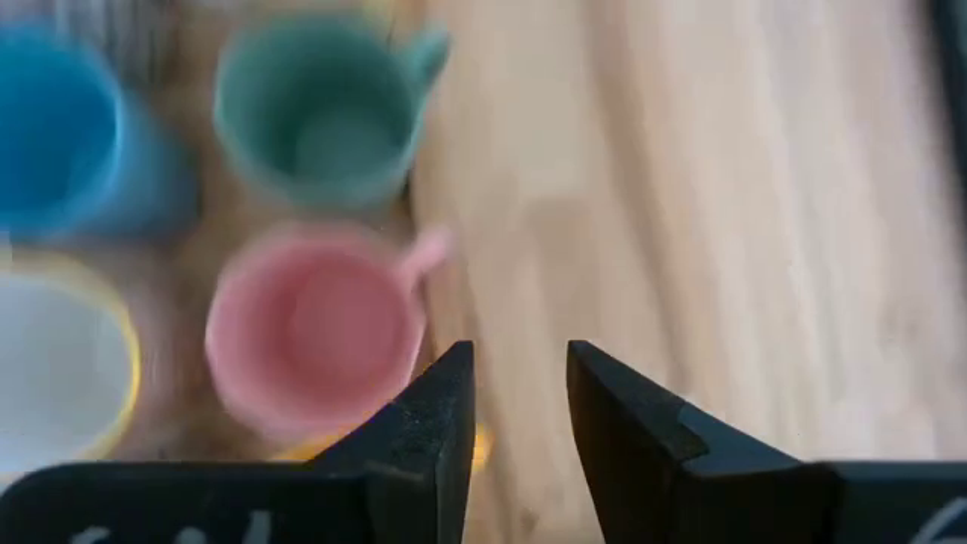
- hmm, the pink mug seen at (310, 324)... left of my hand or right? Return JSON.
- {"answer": "left"}
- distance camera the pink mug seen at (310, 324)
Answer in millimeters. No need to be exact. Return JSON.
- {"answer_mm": 292}
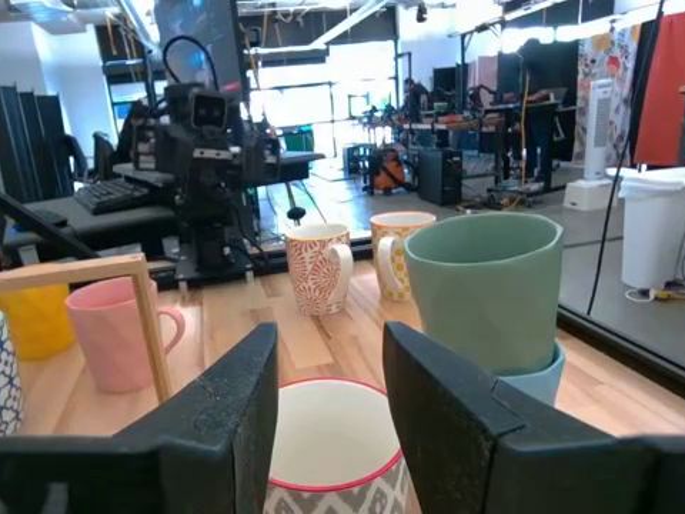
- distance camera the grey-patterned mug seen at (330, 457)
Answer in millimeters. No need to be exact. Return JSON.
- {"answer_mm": 206}
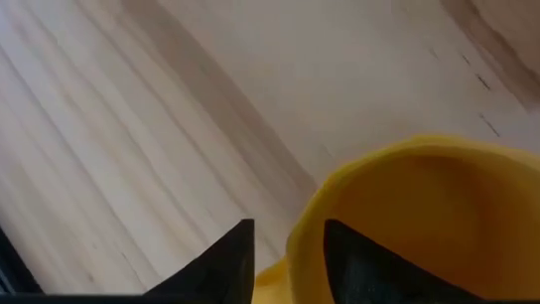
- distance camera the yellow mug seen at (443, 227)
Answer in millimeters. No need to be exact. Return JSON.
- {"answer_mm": 170}
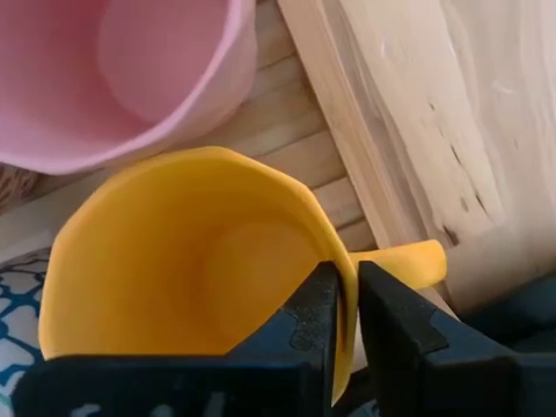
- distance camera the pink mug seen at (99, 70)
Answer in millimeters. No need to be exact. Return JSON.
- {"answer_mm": 169}
